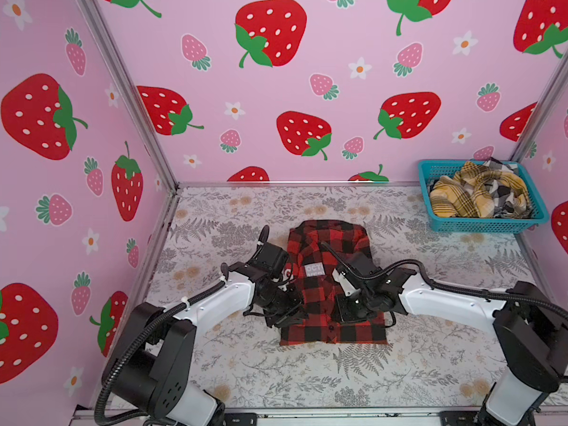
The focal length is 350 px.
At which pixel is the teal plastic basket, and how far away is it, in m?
(430, 171), 1.177 m
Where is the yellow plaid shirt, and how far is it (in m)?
(490, 189), 1.079 m
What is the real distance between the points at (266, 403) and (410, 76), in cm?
92.0
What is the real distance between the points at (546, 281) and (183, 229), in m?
1.136
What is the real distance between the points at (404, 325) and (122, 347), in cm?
67.3
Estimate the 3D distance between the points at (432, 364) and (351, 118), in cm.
72.7
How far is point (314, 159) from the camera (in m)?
1.194
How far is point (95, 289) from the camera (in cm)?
83.0
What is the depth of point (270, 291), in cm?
70.5
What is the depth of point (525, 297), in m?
0.486
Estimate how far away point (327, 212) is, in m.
1.159
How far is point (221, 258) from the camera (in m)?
1.046
